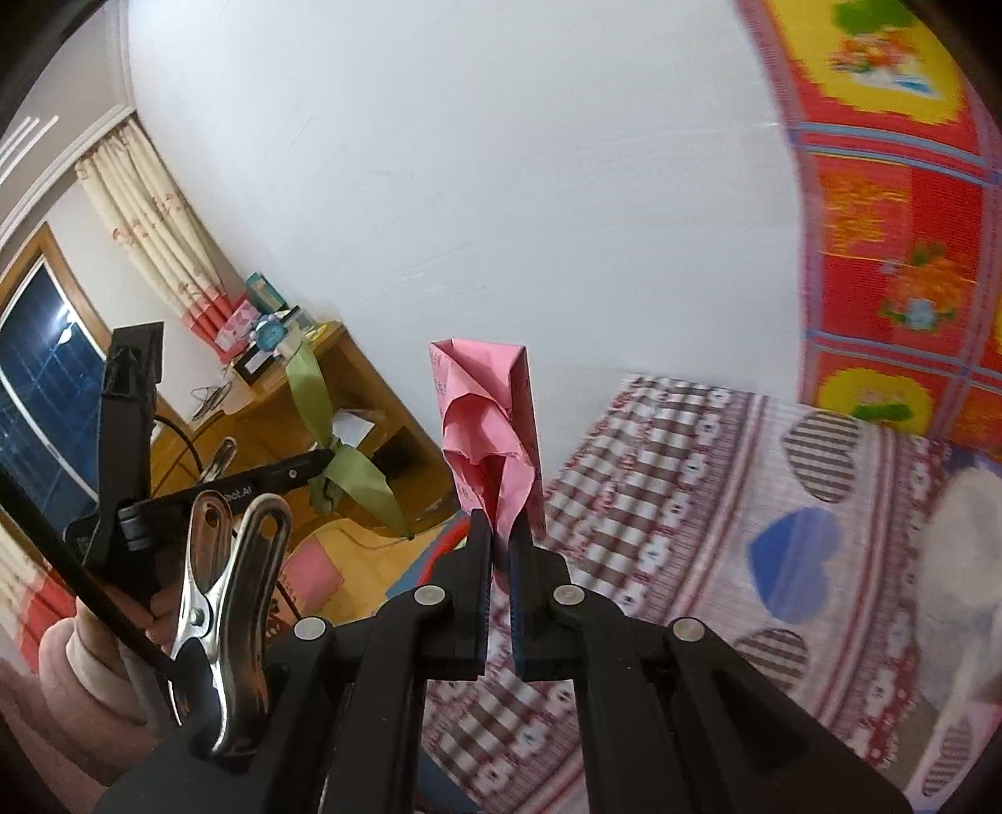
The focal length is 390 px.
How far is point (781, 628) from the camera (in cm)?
16.5
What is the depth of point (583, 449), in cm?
34.5
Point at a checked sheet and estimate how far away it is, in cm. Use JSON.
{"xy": [677, 499], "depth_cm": 26.6}
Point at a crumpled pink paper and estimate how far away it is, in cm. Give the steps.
Pixel: (488, 426)
Edge pixels: (476, 341), (501, 538)
Size in pixels = √((501 − 476)² + (538 − 341)²) = 199 px
True size ≈ 5.9 cm
Distance from the camera = focal length × true size / size in pixels = 390 × 5.9 / 199 = 11.6 cm
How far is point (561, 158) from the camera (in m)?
0.248
